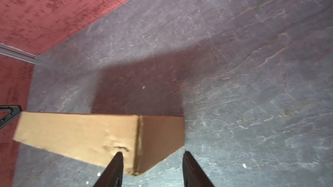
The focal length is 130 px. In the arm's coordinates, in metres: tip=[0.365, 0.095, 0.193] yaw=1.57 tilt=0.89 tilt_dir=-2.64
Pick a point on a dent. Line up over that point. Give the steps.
Dent: pixel (117, 147)
Spot straight below the gripper: (199, 138)
Gap right in the image ≈ -0.045 m
Gap up in the image ≈ 0.004 m
Image right, in the arm's axes = (cos(yaw), sin(yaw)) = (cos(1.57), sin(1.57)) = (0.001, 1.000)
Image up, in the arm's axes = (-sin(yaw), cos(yaw)) = (-1.000, 0.001)
Move = gap right × image right + gap up × image up = -0.045 × (0.001, 1.000) + 0.004 × (-1.000, 0.001) = (-0.004, -0.045) m
Target = tip + move = (0.365, 0.095) + (-0.004, -0.045) = (0.361, 0.050) m
Length of the move = √((-0.004)² + (-0.045)²) = 0.045 m
Lined up before moving (within 0.02 m)? 0.045 ≥ 0.02, so no
